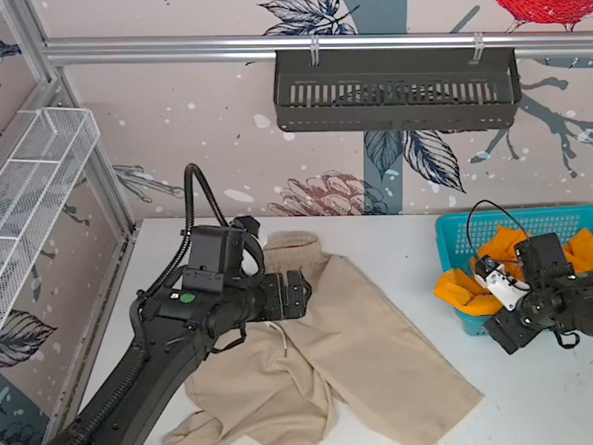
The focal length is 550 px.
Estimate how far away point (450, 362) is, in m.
1.002
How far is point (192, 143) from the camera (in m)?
1.113
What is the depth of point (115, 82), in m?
1.004
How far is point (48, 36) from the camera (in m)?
0.934
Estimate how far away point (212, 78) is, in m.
1.014
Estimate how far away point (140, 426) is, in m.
0.495
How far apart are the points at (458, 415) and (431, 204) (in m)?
0.499
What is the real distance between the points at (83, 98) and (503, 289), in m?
0.837
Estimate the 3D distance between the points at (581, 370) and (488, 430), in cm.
20.9
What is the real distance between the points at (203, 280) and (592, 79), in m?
0.803
